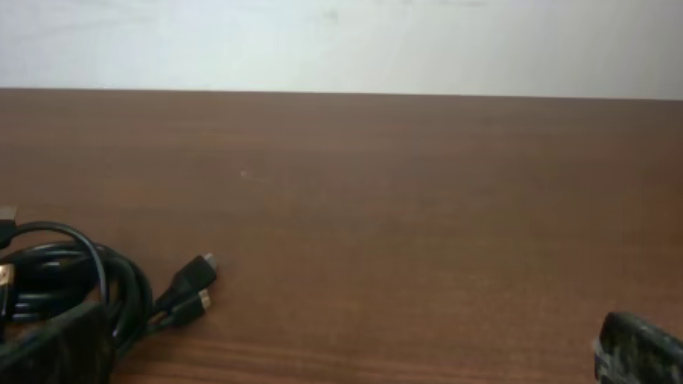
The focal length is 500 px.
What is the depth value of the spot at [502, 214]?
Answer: 16.1 inches
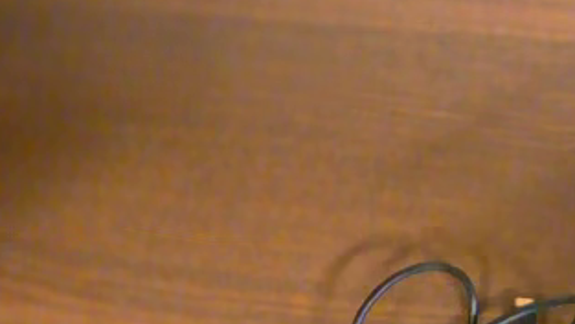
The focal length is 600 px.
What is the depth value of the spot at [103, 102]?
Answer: 20.6 inches
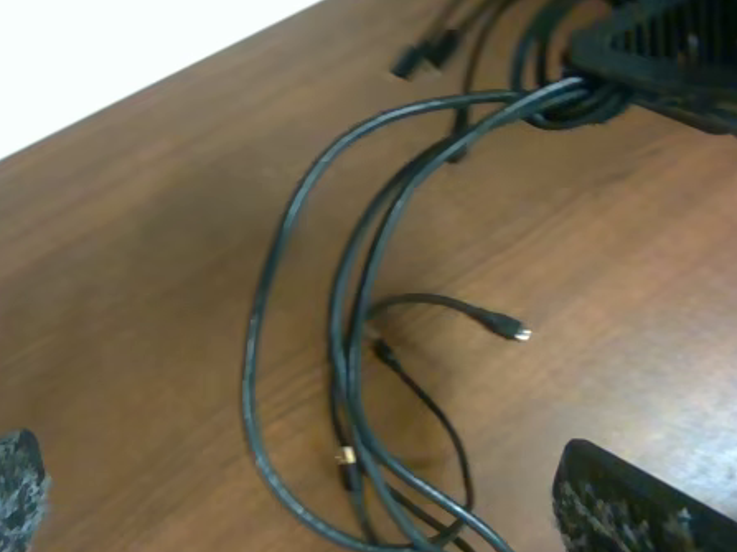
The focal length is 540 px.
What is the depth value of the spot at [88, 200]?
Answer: 20.4 inches
